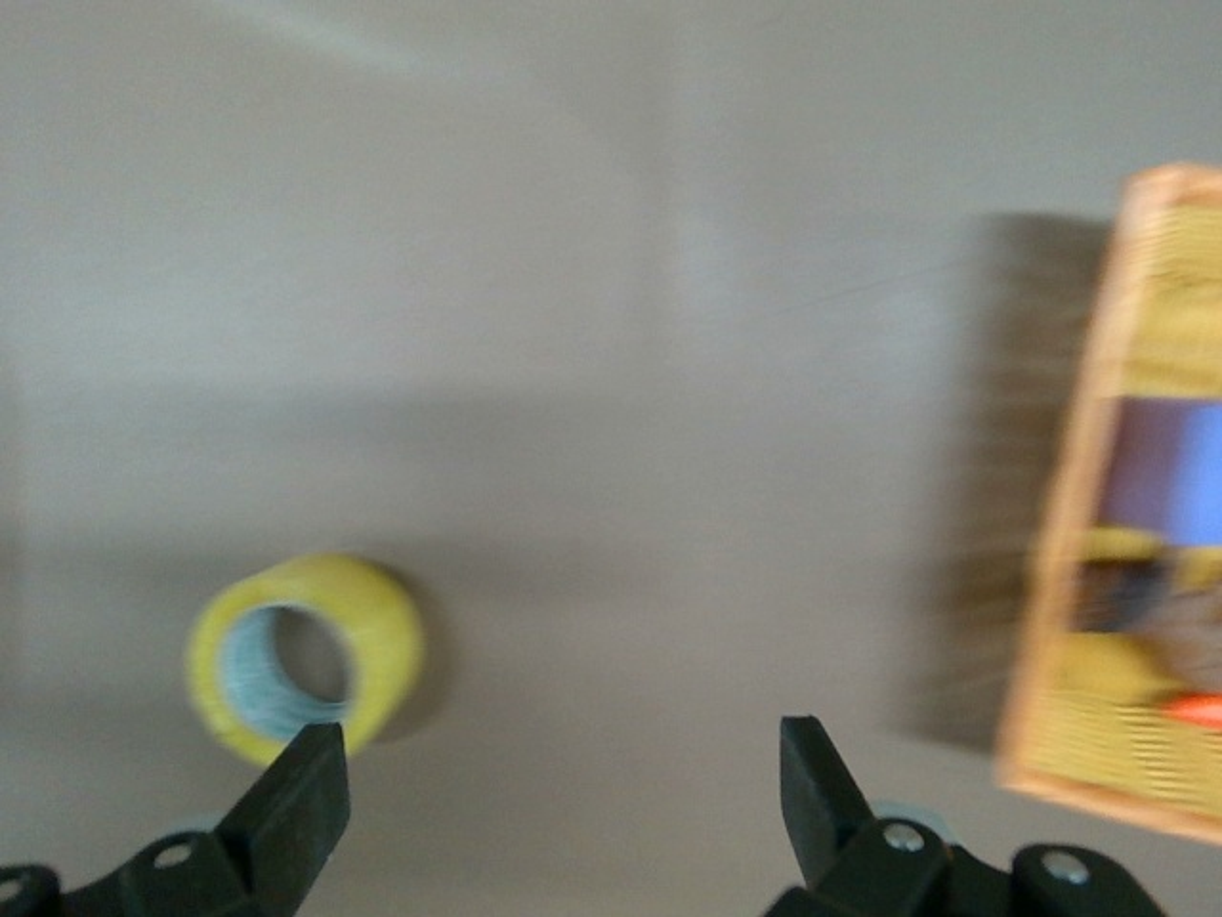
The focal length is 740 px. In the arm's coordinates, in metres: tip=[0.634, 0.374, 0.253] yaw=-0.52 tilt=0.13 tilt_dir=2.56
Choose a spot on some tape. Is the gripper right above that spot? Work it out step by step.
Tape: pixel (306, 656)
Going straight down, the gripper lands at: (648, 522)
Error right in the picture ≈ -0.198 m
Error up in the picture ≈ -0.080 m
Picture right, in the arm's axes = (cos(yaw), sin(yaw)) = (cos(-0.52), sin(-0.52)) = (0.868, -0.497)
Picture up, in the arm's axes = (-sin(yaw), cos(yaw)) = (0.497, 0.868)
Move = error right × picture right + error up × picture up = -0.198 × (0.868, -0.497) + (-0.080) × (0.497, 0.868) = (-0.212, 0.029) m
Target = tip + move = (0.634, 0.374) + (-0.212, 0.029) = (0.422, 0.403) m
Length of the move = √((-0.212)² + 0.029²) = 0.214 m
Lined up (within 0.02 m)? 0.214 ≥ 0.02, so no
